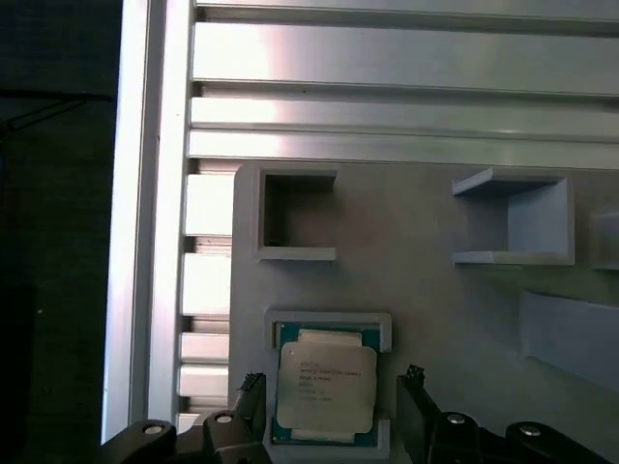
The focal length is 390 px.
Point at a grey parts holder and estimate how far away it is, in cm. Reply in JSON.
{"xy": [520, 217], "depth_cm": 17.7}
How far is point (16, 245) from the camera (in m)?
1.027
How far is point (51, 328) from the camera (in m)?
1.015
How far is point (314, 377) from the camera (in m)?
0.168
